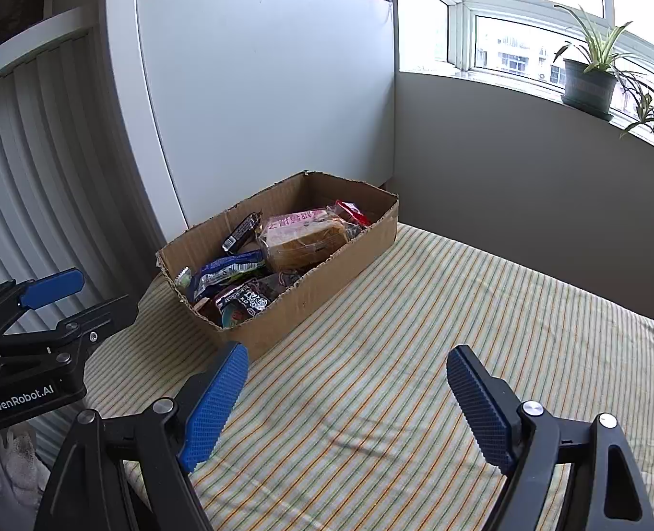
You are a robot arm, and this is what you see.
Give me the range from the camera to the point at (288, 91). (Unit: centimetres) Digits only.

41.4

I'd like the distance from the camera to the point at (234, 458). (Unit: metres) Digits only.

0.184

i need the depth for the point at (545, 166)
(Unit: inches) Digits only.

20.9

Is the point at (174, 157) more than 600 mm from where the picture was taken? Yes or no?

No

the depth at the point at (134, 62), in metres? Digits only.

0.208

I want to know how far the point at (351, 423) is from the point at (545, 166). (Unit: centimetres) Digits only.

69.5

